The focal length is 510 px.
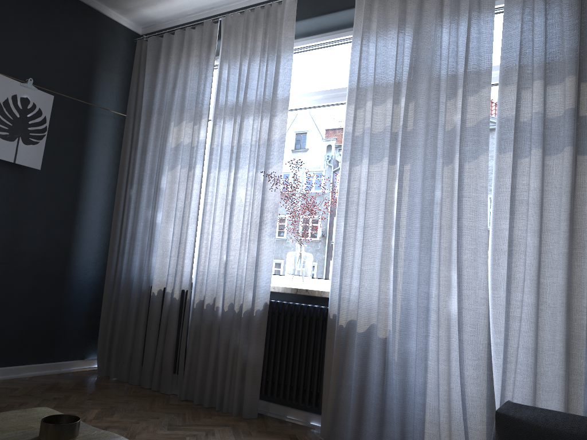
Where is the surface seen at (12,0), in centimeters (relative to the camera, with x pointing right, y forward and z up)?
(-200, 362, 162)

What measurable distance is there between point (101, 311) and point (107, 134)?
1501 millimetres

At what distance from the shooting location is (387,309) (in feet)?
9.00

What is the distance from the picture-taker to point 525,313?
2425mm

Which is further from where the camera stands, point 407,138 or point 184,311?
point 184,311

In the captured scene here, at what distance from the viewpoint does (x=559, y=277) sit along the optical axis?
7.76ft

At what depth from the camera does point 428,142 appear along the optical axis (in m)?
2.74

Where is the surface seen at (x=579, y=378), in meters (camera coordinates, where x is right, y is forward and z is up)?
(1.25, 2.23, -0.66)

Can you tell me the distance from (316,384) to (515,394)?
110cm

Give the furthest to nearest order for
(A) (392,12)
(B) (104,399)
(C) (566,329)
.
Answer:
(B) (104,399) > (A) (392,12) > (C) (566,329)

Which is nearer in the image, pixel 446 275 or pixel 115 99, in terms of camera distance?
pixel 446 275

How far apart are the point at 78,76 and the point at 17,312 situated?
189 cm

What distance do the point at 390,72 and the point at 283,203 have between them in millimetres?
1236

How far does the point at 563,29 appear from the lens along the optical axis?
2490 mm

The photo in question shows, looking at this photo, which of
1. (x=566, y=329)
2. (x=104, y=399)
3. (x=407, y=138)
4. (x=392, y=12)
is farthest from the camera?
(x=104, y=399)

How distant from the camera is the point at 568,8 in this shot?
2.50m

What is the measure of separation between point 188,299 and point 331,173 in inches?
52.4

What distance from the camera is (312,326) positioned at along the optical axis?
306cm

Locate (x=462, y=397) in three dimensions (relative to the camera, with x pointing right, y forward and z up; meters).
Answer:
(0.81, 2.45, -0.82)

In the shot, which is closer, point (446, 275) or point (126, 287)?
point (446, 275)

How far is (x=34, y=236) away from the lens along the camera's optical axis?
380cm

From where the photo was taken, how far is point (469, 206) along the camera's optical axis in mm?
2573

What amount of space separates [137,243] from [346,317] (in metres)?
1.95
